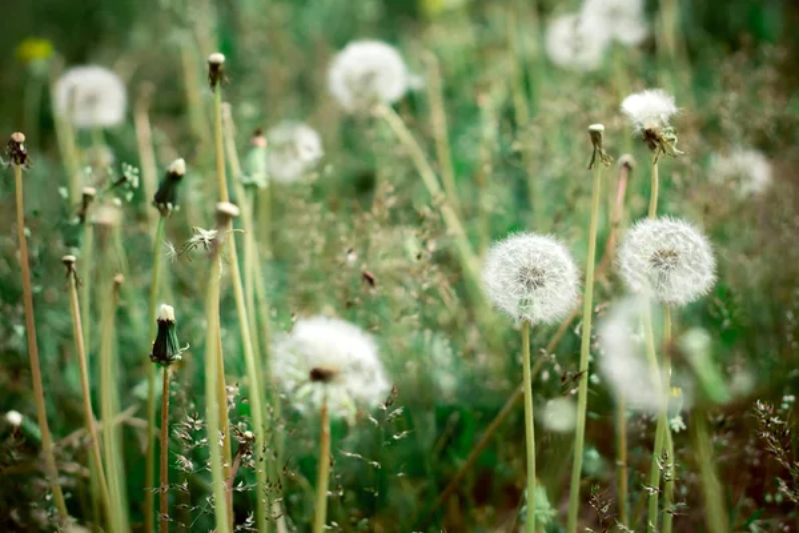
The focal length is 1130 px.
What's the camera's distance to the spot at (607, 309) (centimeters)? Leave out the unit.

53.5

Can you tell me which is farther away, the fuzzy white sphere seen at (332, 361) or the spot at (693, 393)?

spot at (693, 393)

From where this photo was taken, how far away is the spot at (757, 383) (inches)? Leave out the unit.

22.1

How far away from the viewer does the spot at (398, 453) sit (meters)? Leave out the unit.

0.562

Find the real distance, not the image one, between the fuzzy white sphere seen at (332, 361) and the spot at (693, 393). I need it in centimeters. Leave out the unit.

20.5

